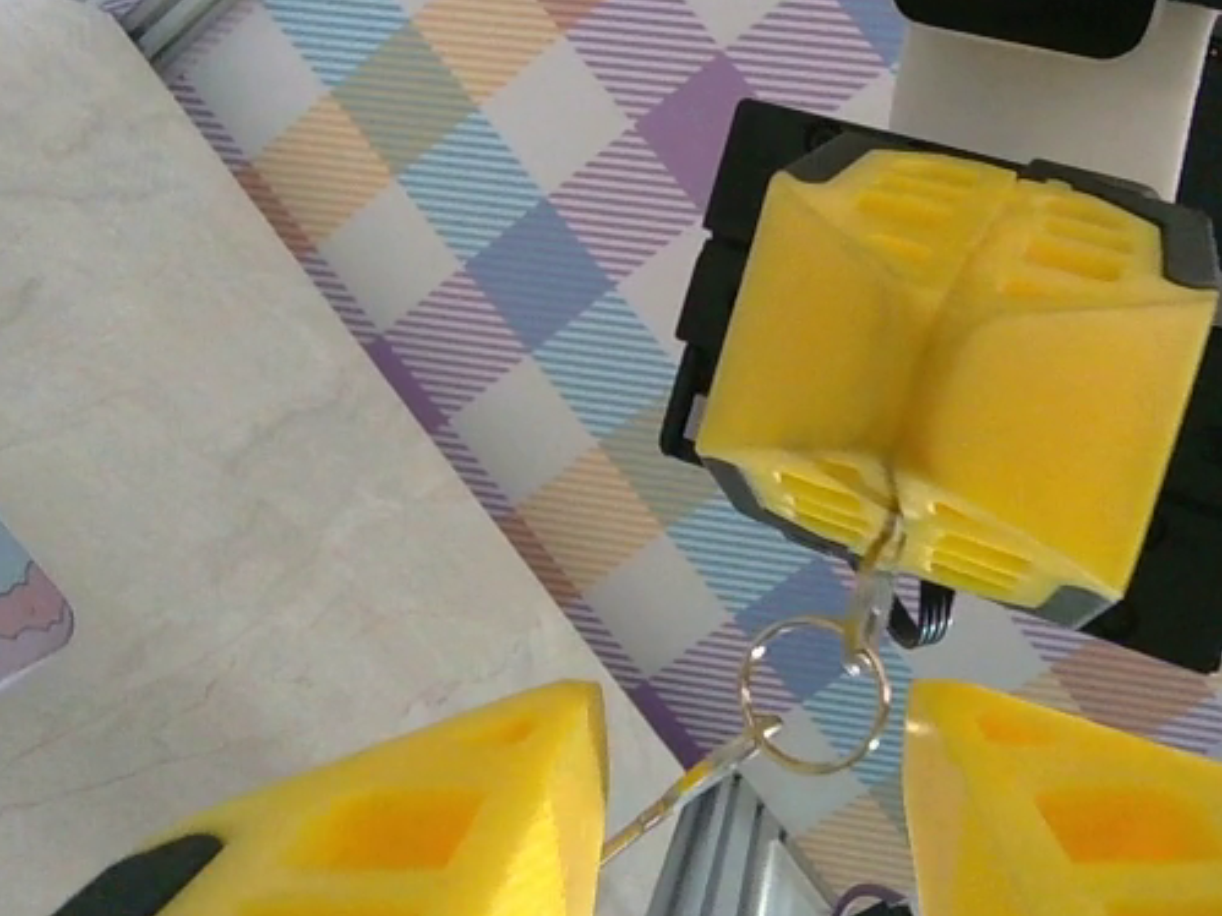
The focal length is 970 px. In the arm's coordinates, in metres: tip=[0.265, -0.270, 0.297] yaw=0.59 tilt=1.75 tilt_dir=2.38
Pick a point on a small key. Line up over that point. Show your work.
Small key: pixel (890, 557)
Going straight down, the gripper lands at: (755, 732)
Gap right in the image ≈ -0.003 m
Gap up in the image ≈ 0.010 m
Image right, in the arm's axes = (cos(yaw), sin(yaw)) = (cos(0.59), sin(0.59)) = (0.831, 0.556)
Image up, in the arm's axes = (-sin(yaw), cos(yaw)) = (-0.556, 0.831)
Move = gap right × image right + gap up × image up = -0.003 × (0.831, 0.556) + 0.010 × (-0.556, 0.831) = (-0.008, 0.007) m
Target = tip + move = (0.265, -0.270) + (-0.008, 0.007) = (0.257, -0.263) m
Distance to move = √((-0.008)² + 0.007²) = 0.011 m
Lined up before moving (within 0.02 m)? 0.011 < 0.02, so yes
